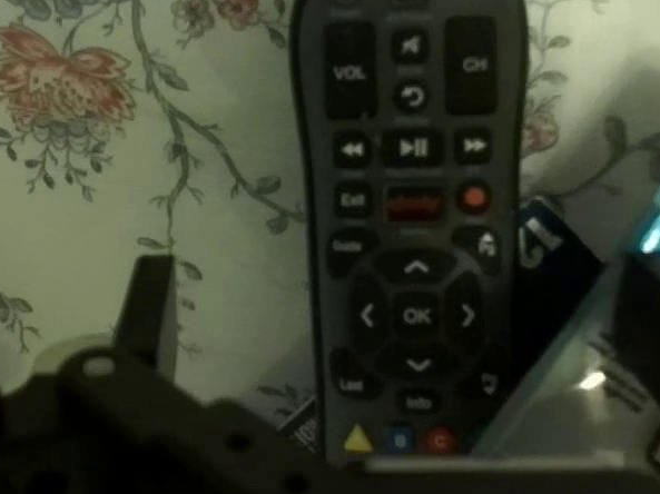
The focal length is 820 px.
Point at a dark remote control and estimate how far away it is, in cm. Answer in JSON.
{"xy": [411, 11], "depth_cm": 17.6}
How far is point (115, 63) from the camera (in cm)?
20.9
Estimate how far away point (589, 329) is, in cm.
17.2
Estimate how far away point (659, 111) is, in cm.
20.0
